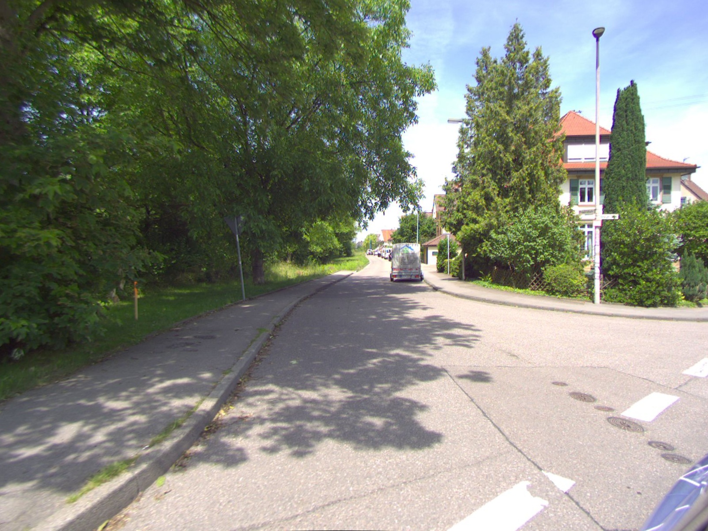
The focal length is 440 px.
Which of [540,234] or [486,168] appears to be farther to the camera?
[486,168]

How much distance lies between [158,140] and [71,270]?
5.74 ft

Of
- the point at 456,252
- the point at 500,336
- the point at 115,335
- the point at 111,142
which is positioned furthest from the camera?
the point at 456,252

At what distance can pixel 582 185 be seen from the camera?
31.7 meters

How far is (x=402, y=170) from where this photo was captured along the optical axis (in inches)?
654

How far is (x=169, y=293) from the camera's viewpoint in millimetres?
16082

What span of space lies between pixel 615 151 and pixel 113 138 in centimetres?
1702

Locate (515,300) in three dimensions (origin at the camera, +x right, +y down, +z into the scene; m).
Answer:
(5.38, 1.11, 14.84)

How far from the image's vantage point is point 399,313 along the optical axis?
11.9 metres

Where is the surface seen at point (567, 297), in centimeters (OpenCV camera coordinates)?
(731, 105, 1535)

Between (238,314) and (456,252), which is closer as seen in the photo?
(238,314)

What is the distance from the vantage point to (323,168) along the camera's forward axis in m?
15.3

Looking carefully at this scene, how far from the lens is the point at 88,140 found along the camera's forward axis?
4.95m

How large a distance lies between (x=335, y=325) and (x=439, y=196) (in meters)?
14.4

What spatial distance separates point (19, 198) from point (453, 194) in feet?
63.1

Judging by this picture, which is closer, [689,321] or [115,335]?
[115,335]

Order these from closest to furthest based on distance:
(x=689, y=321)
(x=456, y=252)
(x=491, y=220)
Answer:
1. (x=689, y=321)
2. (x=491, y=220)
3. (x=456, y=252)

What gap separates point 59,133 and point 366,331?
6131mm

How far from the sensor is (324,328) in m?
9.18

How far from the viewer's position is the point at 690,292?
15115mm

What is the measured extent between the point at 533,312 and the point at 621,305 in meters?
3.54

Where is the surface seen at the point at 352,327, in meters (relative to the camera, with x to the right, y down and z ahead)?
(-0.05, 1.28, 9.39)

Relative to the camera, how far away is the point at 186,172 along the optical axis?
47.4ft
